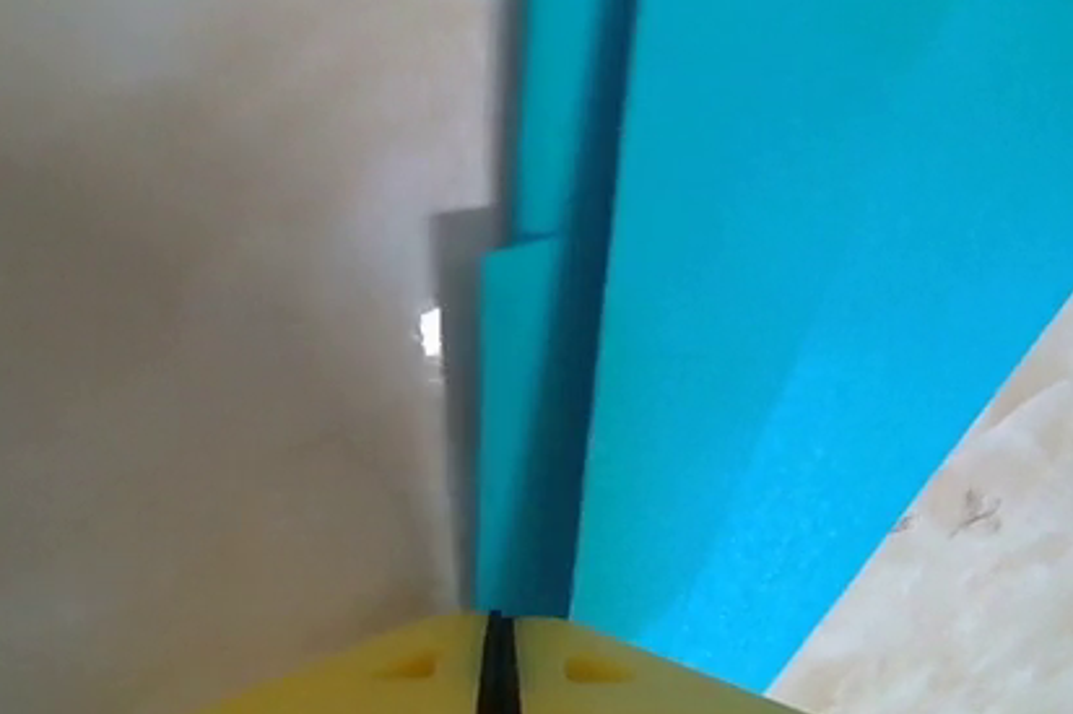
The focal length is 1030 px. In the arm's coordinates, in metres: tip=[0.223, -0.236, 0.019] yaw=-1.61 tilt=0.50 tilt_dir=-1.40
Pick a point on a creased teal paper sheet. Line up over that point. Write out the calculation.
Creased teal paper sheet: pixel (913, 86)
Where the gripper would land: (469, 620)
Gap right in the image ≈ 0.049 m
Gap up in the image ≈ 0.049 m
Image right, in the arm's axes = (cos(yaw), sin(yaw)) = (cos(-1.61), sin(-1.61)) = (-0.039, -0.999)
Image up, in the arm's axes = (-sin(yaw), cos(yaw)) = (0.999, -0.039)
Move = gap right × image right + gap up × image up = 0.049 × (-0.039, -0.999) + 0.049 × (0.999, -0.039) = (0.047, -0.051) m
Goal = tip + move = (0.223, -0.236) + (0.047, -0.051) = (0.270, -0.287) m
Distance to move = √(0.047² + (-0.051)²) = 0.069 m
Lined up before moving (within 0.02 m)? 0.069 ≥ 0.02, so no
